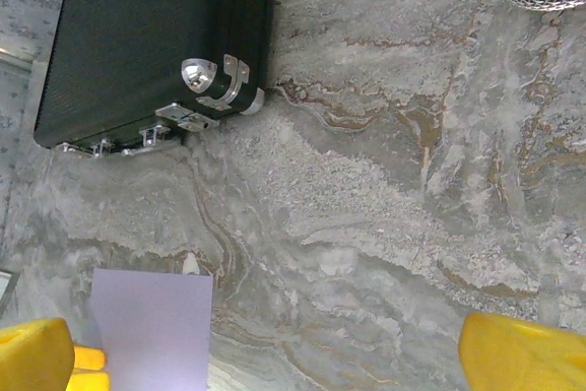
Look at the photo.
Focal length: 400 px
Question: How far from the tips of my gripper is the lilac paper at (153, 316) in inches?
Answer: approx. 10.4 inches

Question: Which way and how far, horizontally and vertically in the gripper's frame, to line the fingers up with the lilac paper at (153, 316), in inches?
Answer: left by 3.6 inches, down by 6.6 inches

